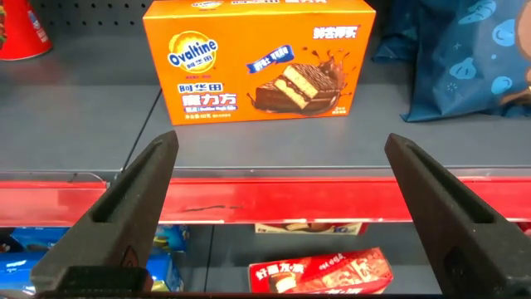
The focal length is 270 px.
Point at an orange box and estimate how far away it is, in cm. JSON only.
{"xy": [258, 57], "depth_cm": 23.3}
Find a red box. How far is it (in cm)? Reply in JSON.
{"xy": [323, 272], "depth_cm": 48.7}
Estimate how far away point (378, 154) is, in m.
0.248
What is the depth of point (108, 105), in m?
0.293
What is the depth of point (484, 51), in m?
0.245
